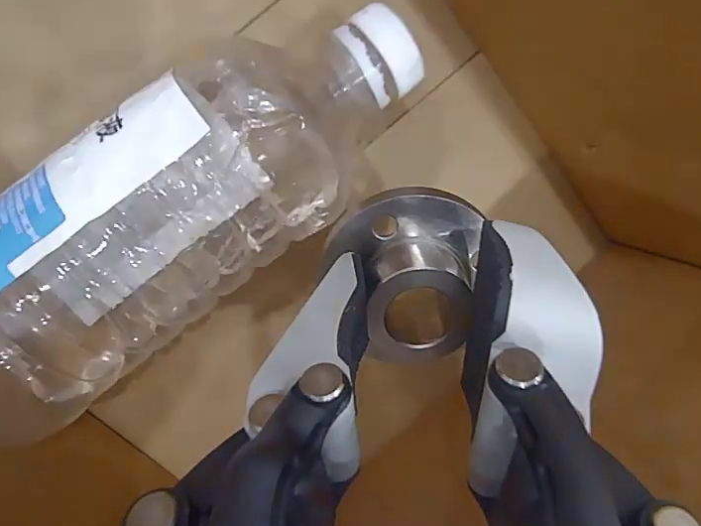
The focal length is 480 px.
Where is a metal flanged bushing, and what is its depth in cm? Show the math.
Pixel: (414, 240)
Opposite edges: (388, 361), (411, 188)
Span in the image = √((411 − 388)² + (361 − 188)²) = 175 px
Real span ≈ 4.6 cm
Depth = focal length × real span ÷ span in the image = 480 × 4.6 ÷ 175 = 12.6 cm
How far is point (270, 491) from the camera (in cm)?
7.0
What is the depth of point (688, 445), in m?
0.132
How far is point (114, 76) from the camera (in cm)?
17.0
